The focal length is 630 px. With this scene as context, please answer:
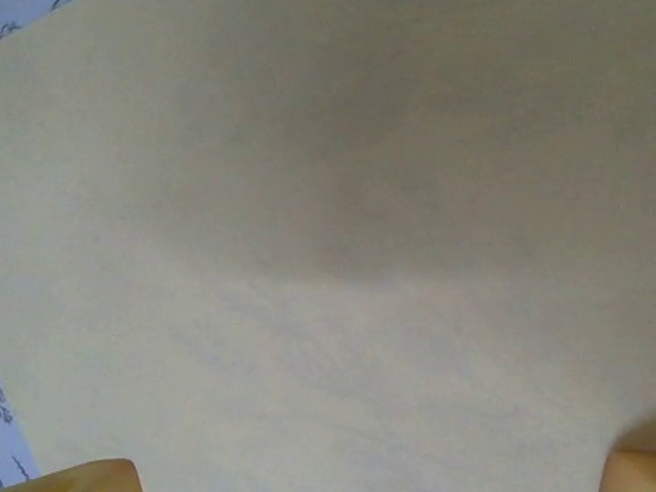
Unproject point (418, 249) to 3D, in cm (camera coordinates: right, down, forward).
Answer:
(1.4, 0.1, 9.4)

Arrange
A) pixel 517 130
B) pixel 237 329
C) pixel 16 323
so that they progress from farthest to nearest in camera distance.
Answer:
pixel 16 323 > pixel 237 329 > pixel 517 130

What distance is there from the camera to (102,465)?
0.088 metres

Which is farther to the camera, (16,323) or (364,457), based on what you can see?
(16,323)

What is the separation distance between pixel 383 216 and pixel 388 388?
0.105 feet

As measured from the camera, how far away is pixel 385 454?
0.114m

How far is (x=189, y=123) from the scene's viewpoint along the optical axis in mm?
110

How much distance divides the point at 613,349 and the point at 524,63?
0.040 meters

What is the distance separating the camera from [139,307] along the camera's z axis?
14.0cm

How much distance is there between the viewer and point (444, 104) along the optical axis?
0.272ft

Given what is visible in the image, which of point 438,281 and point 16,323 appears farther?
point 16,323

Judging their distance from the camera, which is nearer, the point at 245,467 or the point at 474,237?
the point at 474,237

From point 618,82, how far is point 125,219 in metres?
0.098

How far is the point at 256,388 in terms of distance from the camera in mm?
128

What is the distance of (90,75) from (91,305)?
56 millimetres

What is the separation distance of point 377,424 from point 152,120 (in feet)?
0.225

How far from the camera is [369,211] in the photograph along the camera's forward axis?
0.316 feet

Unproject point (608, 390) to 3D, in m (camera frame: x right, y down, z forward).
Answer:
(0.039, 0.020, 0.085)

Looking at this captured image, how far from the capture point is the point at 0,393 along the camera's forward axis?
199mm

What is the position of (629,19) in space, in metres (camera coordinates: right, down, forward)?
(0.034, -0.025, 0.067)

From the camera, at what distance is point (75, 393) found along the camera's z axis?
0.563 feet

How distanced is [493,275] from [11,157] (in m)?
0.114

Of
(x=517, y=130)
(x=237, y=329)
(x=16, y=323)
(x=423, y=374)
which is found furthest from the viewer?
(x=16, y=323)
